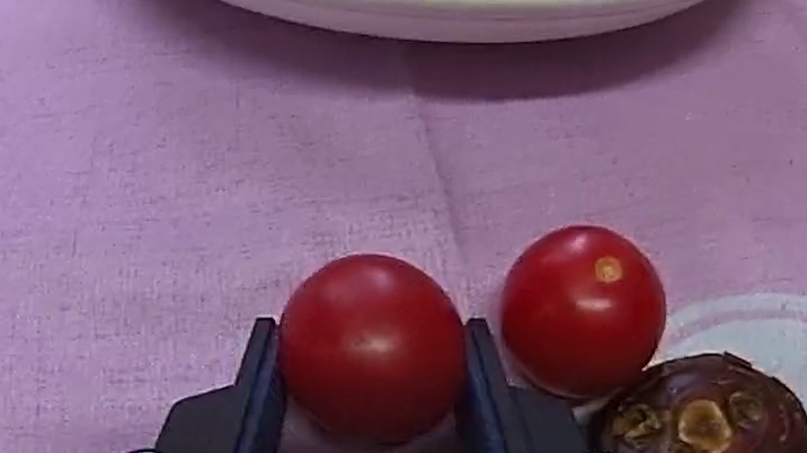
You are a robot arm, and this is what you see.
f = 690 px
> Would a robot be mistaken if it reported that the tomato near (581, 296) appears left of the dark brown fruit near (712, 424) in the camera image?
no
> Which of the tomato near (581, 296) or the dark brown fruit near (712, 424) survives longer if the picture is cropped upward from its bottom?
the tomato
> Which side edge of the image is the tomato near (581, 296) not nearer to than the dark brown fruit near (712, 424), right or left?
right
